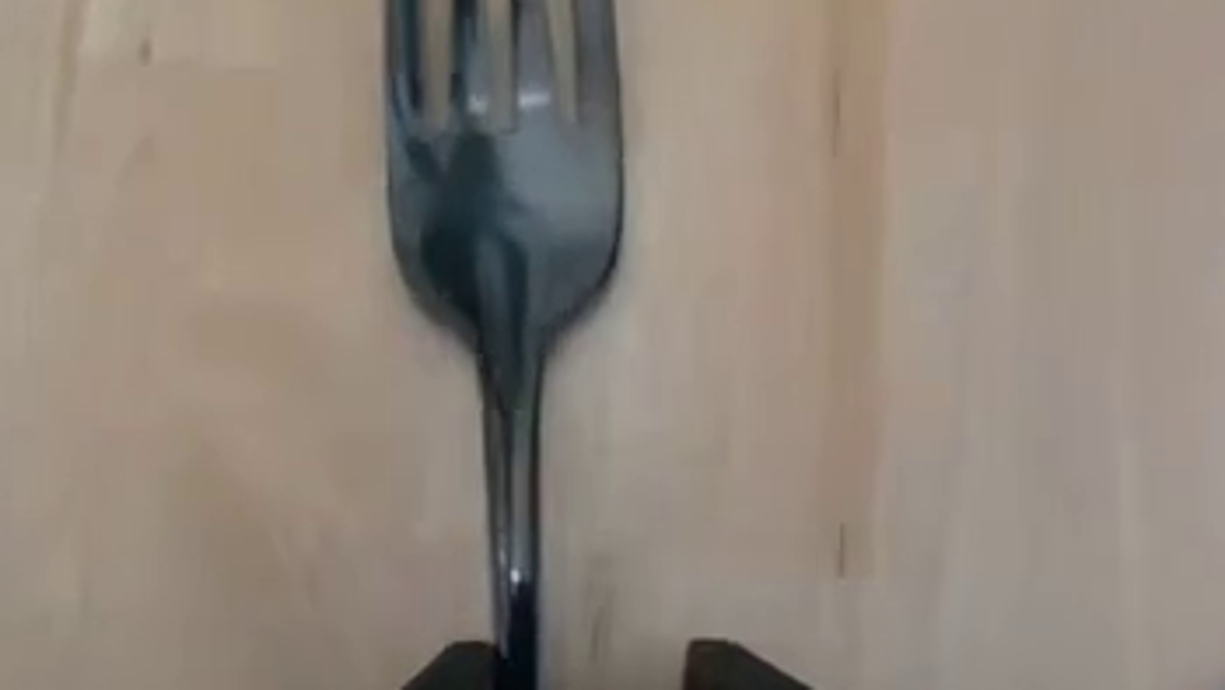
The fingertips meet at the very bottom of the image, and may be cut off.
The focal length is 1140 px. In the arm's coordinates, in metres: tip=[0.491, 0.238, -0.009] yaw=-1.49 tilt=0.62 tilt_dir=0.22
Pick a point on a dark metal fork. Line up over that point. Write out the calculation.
Dark metal fork: at (498, 183)
Where the gripper would land: (604, 679)
Error right in the image ≈ -0.009 m
Error up in the image ≈ 0.043 m
Image right, in the arm's axes = (cos(yaw), sin(yaw)) = (cos(-1.49), sin(-1.49)) = (0.081, -0.997)
Image up, in the arm's axes = (-sin(yaw), cos(yaw)) = (0.997, 0.081)
Move = error right × image right + error up × image up = -0.009 × (0.081, -0.997) + 0.043 × (0.997, 0.081) = (0.042, 0.012) m
Goal = tip + move = (0.491, 0.238) + (0.042, 0.012) = (0.533, 0.250) m
Length of the move = √(0.042² + 0.012²) = 0.044 m
Lined up before the move (within 0.02 m)? 0.044 ≥ 0.02, so no
